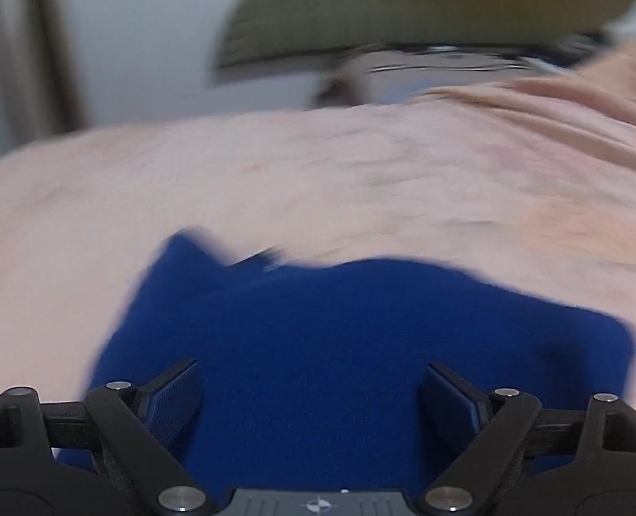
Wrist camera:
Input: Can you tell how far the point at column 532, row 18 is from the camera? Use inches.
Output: 48.7 in
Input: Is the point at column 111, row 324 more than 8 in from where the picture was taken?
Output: yes
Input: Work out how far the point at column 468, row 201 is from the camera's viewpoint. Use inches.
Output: 13.5 in
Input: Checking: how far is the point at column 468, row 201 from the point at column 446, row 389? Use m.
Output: 0.253 m
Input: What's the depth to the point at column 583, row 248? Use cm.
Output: 27.0 cm
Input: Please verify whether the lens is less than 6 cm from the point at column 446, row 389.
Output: no
